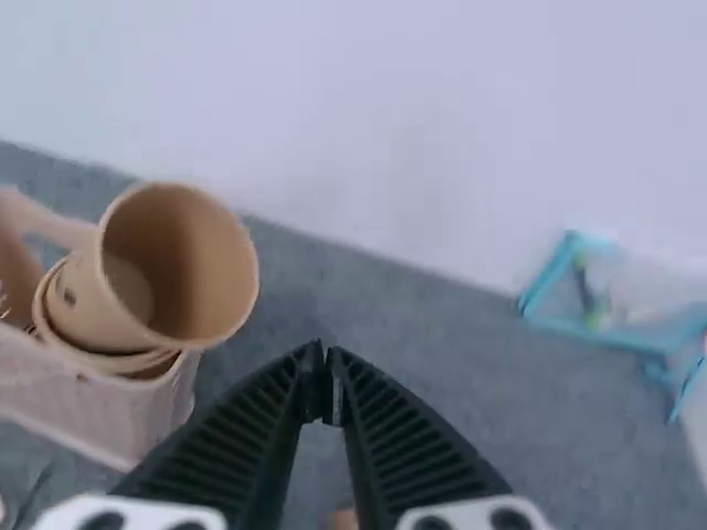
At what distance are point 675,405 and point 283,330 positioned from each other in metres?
0.437

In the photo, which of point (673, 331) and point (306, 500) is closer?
point (306, 500)

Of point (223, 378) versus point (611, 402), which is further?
point (611, 402)

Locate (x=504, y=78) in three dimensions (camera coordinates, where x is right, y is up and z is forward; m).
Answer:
(0.131, 0.153, 0.427)

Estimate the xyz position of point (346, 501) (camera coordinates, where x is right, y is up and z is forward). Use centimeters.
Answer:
(-0.2, -18.5, 38.5)

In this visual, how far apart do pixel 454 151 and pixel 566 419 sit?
0.283m

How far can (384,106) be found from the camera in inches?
17.74

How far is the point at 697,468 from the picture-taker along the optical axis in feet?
1.662

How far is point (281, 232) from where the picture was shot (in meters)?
0.534

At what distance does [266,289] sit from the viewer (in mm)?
485

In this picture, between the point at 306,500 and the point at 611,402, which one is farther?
the point at 611,402

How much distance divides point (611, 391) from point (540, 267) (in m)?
0.150

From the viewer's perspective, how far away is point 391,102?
0.447 m

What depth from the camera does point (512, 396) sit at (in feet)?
1.615

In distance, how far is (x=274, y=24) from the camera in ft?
1.347

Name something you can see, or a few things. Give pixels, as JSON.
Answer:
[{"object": "basket", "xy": [78, 399]}]

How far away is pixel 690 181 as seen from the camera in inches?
18.86

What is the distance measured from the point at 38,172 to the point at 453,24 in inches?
16.71
